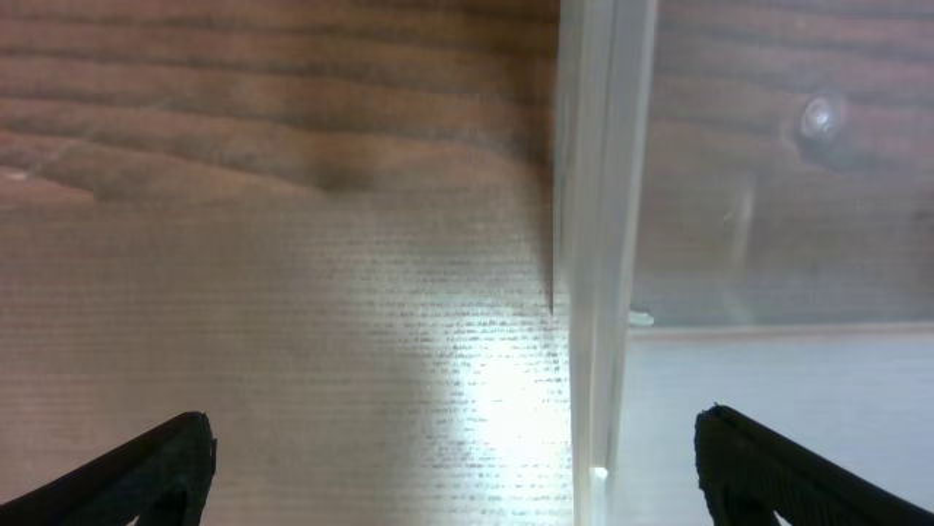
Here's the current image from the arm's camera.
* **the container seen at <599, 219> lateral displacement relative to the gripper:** Right by 46 mm.
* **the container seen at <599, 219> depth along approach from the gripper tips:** 87 mm.
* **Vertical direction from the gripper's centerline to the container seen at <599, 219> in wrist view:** Up.
